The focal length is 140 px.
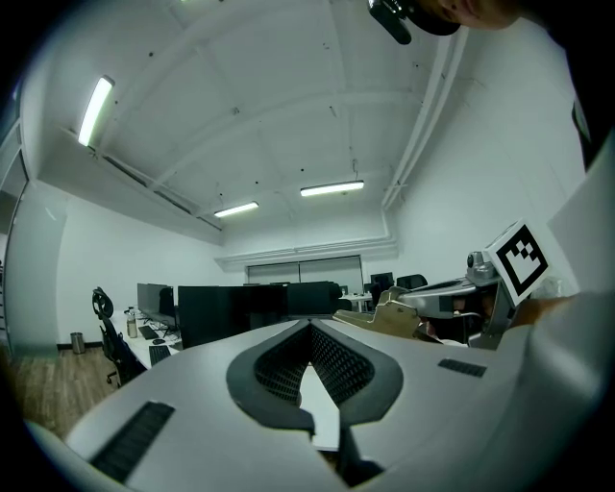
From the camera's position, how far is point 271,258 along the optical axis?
4096 millimetres

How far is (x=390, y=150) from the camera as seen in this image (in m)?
2.270

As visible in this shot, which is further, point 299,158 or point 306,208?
point 306,208

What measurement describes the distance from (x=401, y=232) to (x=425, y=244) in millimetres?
968

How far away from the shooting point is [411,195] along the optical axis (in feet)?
8.313

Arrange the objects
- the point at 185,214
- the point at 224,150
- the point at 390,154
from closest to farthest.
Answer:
the point at 224,150 → the point at 390,154 → the point at 185,214

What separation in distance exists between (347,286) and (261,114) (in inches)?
150.17

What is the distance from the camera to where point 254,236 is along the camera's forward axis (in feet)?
14.010

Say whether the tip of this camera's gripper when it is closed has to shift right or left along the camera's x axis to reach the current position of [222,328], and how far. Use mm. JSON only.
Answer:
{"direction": "left", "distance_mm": 469}

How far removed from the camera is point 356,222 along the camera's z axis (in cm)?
365.4

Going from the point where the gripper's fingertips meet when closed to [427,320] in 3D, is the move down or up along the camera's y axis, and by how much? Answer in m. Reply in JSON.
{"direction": "down", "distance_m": 0.043}

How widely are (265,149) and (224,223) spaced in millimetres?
3227

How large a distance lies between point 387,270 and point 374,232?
106.3 cm

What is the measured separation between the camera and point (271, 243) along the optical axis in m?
4.105

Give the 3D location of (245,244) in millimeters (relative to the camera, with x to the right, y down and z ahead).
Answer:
(-1913, -84, 4310)

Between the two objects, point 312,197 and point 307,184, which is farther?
point 312,197

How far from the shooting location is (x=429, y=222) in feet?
6.948

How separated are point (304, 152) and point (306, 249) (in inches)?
86.05

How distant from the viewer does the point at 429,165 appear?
5.923ft

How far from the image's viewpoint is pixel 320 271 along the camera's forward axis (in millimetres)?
4002

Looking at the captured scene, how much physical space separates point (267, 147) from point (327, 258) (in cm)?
296.4

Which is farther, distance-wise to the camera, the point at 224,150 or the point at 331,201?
the point at 331,201

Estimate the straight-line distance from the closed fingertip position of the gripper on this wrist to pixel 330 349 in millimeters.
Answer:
30

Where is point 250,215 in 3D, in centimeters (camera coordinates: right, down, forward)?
(-173.7, -96.7, 422.2)

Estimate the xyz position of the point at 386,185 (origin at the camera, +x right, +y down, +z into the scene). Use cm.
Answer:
(193.3, -149.4, 312.3)

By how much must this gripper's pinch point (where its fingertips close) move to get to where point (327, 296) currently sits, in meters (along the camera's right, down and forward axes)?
(0.144, 0.321, 0.956)

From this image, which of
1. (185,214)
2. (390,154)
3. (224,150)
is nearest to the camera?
(224,150)
